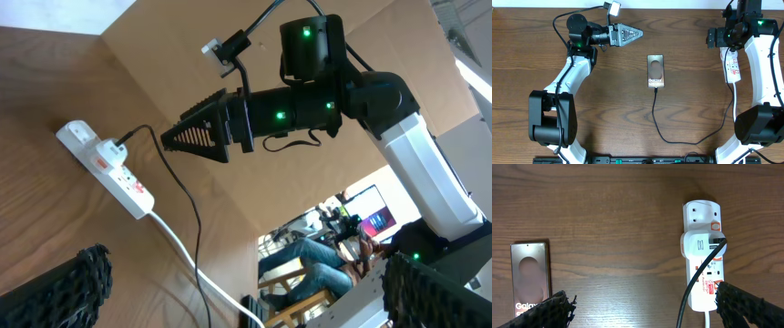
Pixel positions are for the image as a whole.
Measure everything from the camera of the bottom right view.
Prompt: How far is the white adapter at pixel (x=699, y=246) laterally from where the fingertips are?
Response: right: 0.099 m

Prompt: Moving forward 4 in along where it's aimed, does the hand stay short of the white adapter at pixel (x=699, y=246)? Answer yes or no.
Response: yes

